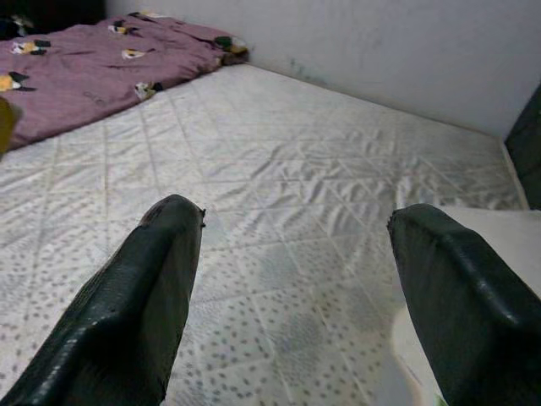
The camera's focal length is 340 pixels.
**By how much does the camera's distance to point <196, 69> exceed its distance to point <104, 275> (inches)?**
Close to 47 inches.

**By how much does the camera's distance to point <157, 134> exceed its distance to point <265, 323> (inches)?**
Close to 15 inches.

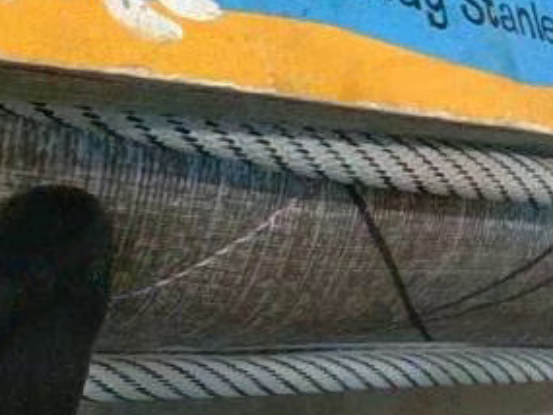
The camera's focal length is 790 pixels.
**By how much does the camera's distance to point <235, 113> exceed its distance to point <39, 353> (inches)?**
Close to 1 inch.

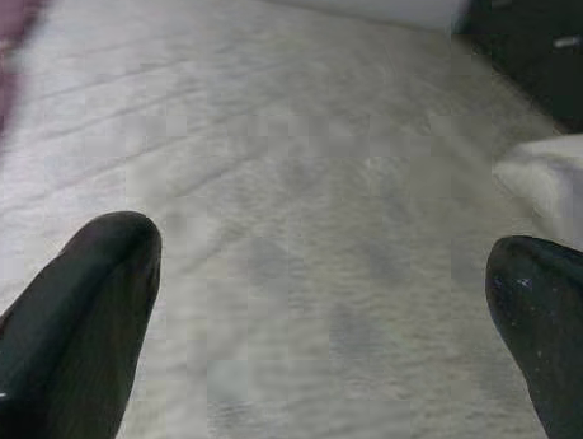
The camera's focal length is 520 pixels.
**By how much does the camera's distance to point <221, 195> exceed its distance to point <253, 344> (inches)?**
Close to 7 inches.

